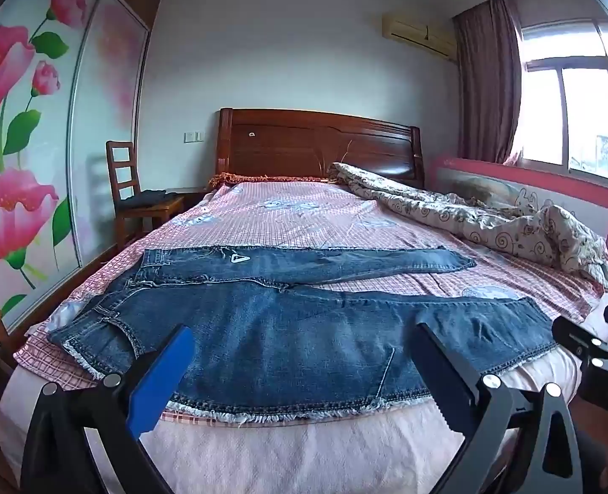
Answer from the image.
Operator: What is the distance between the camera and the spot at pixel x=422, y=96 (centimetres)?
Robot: Approximately 214.2 cm
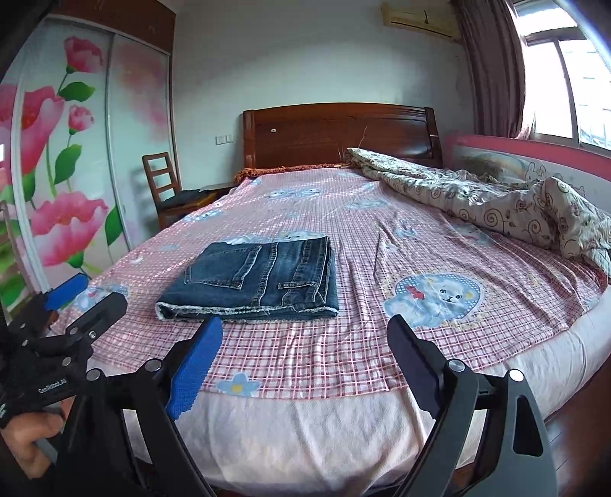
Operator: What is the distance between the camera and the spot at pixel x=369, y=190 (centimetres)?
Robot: Approximately 106.6 cm
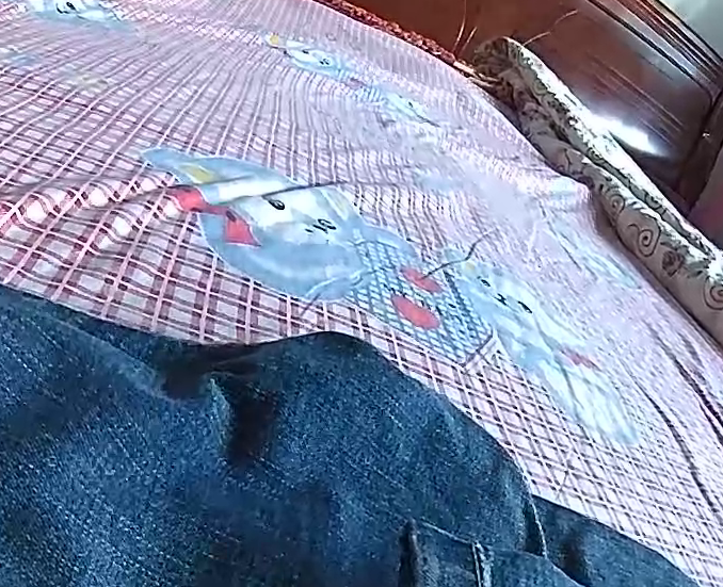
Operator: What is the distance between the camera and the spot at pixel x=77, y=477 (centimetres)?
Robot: Approximately 11.7 cm
